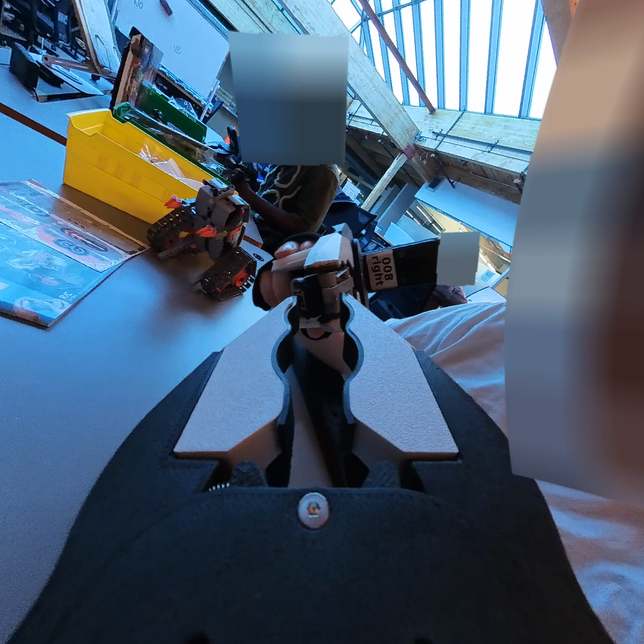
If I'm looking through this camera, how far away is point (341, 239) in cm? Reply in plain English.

I'd say 18.7 centimeters.

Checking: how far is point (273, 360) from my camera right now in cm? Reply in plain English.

Its depth is about 9.1 centimeters.

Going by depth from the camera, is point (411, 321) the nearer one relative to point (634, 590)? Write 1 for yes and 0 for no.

0

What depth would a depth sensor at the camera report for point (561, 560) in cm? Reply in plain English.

About 4.7 centimeters.

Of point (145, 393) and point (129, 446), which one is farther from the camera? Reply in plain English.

The more distant is point (145, 393).

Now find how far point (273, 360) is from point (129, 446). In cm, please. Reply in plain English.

Somewhere around 4.3 centimeters.

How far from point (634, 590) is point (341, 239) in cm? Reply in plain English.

~35.9 centimeters

